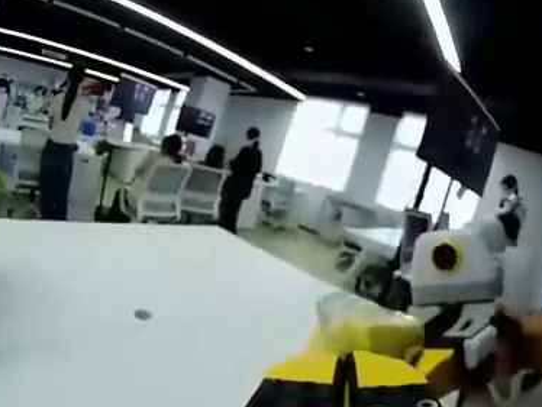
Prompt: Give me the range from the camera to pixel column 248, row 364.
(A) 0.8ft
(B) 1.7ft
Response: (B)

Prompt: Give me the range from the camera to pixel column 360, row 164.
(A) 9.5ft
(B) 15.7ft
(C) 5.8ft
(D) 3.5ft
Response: (B)

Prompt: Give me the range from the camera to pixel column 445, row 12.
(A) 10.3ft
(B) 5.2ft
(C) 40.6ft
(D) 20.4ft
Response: (B)

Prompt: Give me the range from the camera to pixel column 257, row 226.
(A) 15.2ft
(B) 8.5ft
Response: (A)

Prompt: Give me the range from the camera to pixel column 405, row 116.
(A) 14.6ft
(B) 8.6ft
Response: (A)

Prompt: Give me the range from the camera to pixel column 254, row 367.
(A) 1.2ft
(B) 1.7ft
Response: (B)

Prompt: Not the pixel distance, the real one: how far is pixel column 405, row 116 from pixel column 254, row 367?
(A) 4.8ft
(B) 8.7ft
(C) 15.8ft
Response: (C)

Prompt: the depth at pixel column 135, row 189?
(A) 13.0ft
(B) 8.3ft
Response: (B)

